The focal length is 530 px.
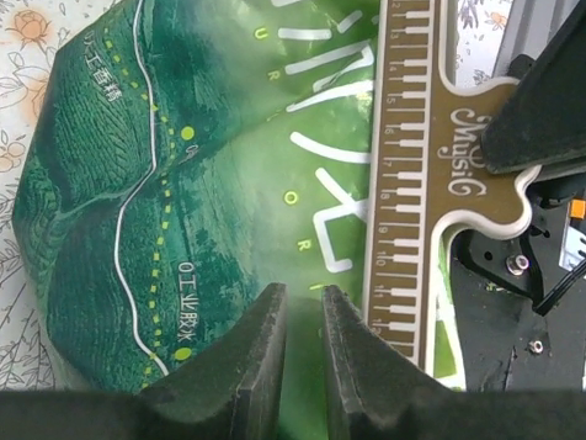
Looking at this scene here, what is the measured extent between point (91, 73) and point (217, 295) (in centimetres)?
10.8

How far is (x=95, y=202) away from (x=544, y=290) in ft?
0.937

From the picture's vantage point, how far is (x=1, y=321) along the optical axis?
0.809 feet

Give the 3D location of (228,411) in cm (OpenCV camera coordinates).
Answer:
(-0.8, 2.3, 6.4)

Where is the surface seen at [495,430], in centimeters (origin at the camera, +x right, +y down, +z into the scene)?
(1.2, 1.3, 3.1)

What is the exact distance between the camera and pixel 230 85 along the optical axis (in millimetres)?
177

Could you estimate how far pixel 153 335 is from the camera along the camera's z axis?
0.174m

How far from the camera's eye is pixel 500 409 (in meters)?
0.032

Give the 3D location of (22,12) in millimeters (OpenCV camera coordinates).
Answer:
(-153, -117, 305)

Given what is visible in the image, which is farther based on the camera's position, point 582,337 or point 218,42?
point 582,337

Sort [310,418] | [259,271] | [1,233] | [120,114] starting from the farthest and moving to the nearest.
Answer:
[1,233] → [120,114] → [259,271] → [310,418]

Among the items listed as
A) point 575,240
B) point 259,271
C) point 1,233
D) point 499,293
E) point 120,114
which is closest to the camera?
point 259,271

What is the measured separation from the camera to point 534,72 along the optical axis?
13.8cm

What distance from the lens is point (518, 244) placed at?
353 mm

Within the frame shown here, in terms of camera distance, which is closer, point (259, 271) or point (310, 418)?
point (310, 418)

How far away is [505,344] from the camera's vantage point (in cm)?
32.6

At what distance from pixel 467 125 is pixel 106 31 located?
14.9 cm

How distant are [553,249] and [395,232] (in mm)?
265

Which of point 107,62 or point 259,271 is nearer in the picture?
point 259,271

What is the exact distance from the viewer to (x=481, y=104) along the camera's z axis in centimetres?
14.7

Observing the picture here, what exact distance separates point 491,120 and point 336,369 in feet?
0.297

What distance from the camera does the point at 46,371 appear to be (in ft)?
0.802
